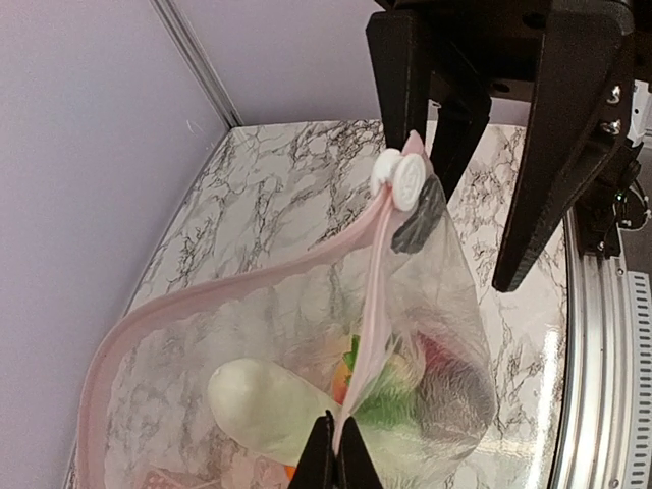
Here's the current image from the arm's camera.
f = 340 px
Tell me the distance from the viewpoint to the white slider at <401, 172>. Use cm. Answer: The white slider at <401, 172> sits about 8.8 cm away.
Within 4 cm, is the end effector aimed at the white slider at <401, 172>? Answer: no
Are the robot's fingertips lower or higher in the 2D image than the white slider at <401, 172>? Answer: The robot's fingertips are lower in the 2D image.
